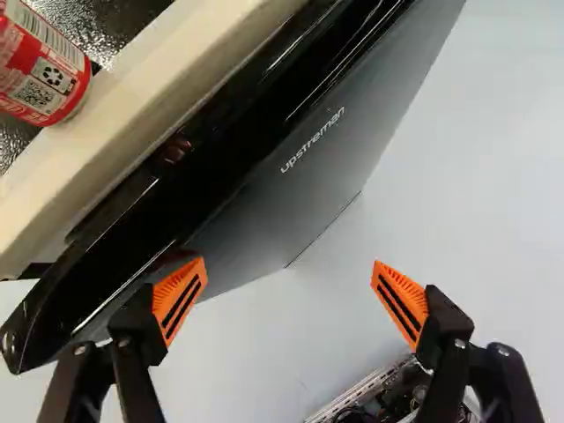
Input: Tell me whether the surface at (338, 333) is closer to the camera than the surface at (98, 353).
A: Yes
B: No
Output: B: No
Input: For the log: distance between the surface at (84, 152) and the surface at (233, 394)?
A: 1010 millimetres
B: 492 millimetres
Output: A: 1010 millimetres
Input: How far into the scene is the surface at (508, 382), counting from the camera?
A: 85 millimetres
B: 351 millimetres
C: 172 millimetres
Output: A: 85 millimetres
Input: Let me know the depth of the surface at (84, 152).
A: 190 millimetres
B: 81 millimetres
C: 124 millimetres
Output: C: 124 millimetres
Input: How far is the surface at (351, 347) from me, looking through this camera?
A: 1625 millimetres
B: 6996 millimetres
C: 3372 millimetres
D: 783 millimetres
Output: D: 783 millimetres
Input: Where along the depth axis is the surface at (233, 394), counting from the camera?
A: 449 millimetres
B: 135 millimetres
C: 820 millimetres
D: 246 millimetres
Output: C: 820 millimetres
